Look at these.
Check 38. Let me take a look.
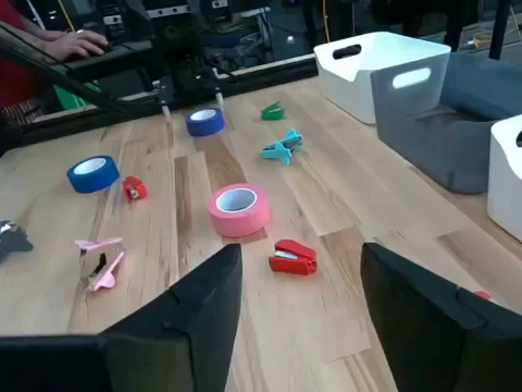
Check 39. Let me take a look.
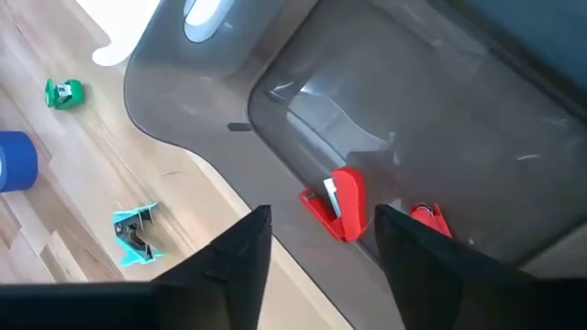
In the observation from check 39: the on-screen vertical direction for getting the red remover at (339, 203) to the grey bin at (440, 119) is up
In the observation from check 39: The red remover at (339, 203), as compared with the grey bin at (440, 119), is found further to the left in the image.
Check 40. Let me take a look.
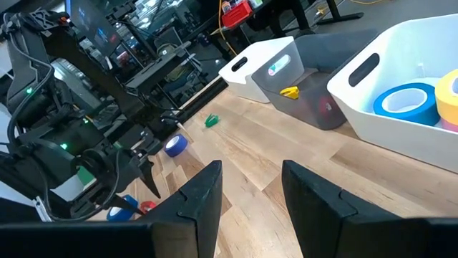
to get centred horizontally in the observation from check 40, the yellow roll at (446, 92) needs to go left.
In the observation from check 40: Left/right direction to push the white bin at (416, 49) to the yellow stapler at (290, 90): left.
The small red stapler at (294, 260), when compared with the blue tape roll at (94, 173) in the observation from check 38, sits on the right.
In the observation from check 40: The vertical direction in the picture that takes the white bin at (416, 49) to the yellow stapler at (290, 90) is down.
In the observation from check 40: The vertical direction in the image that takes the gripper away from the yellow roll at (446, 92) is down.
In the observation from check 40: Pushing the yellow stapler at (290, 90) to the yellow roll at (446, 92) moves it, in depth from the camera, closer
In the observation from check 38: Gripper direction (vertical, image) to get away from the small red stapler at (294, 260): up.
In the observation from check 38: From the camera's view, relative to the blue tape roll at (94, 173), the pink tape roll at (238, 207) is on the right.
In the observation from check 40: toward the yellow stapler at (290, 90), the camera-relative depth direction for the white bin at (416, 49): farther
